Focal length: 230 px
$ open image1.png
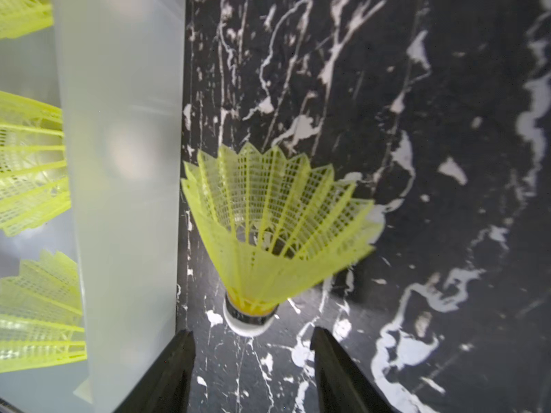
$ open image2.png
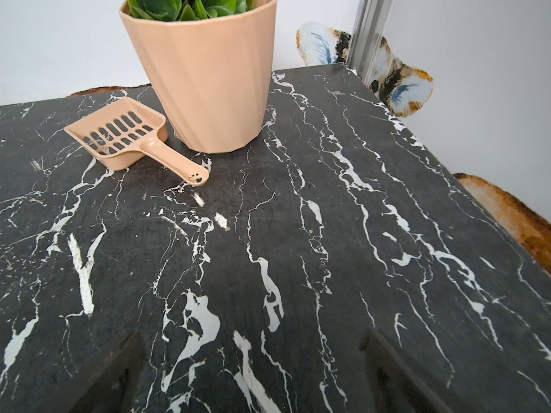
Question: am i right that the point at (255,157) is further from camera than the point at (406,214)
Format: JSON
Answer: {"answer": true}

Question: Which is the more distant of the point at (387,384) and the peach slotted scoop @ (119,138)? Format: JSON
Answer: {"answer": "peach slotted scoop @ (119,138)"}

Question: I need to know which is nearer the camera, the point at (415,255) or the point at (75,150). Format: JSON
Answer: {"answer": "point at (415,255)"}

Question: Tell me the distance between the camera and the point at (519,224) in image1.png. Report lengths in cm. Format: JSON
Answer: {"answer_cm": 9.5}

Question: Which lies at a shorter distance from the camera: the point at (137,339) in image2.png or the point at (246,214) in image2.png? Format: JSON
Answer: {"answer": "point at (137,339) in image2.png"}

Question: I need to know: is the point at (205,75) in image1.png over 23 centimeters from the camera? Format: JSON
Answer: {"answer": false}

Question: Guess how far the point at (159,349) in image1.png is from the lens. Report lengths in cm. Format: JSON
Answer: {"answer_cm": 13.2}

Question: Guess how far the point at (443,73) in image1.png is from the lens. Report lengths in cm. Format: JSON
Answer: {"answer_cm": 8.9}

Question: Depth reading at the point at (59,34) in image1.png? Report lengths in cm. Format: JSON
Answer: {"answer_cm": 5.7}

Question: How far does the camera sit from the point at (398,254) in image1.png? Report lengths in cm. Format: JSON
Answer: {"answer_cm": 10.6}

